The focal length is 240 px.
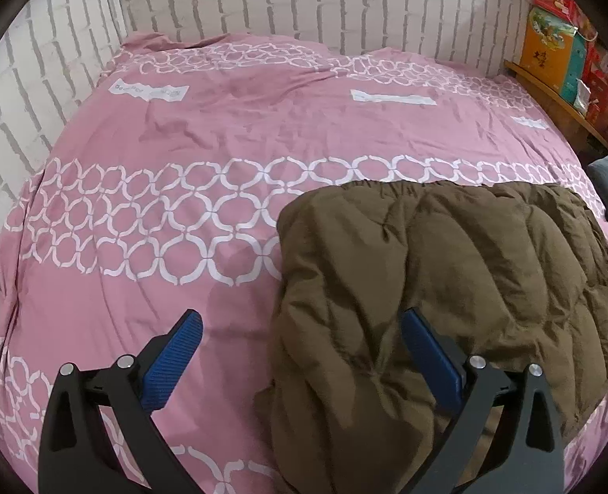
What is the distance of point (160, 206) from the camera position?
0.28 m

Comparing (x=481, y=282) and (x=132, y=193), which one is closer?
(x=481, y=282)

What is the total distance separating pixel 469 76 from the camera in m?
0.59

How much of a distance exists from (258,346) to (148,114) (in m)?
0.45

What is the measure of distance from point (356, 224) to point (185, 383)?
0.20 meters

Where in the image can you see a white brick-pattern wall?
(260, 12)

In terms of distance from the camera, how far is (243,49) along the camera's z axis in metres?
0.45

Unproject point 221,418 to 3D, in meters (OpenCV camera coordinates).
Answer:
(-0.071, 0.148, 0.163)

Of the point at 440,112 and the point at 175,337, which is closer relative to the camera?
the point at 175,337

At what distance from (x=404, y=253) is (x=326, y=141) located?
0.26m

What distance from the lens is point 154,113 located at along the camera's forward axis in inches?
13.68

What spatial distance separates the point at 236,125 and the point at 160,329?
0.32 meters

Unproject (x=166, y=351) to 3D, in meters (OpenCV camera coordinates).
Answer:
(-0.050, 0.038, 0.072)

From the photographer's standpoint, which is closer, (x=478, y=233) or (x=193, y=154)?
(x=478, y=233)

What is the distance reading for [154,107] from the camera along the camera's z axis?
0.35m

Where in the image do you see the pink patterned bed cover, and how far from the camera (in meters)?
(182, 122), 0.347 meters

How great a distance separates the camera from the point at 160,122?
1.122 feet

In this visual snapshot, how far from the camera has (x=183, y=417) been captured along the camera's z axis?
0.16 m

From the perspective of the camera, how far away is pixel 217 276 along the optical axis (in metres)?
0.24

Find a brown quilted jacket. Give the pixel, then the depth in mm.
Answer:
(438,291), 129 mm
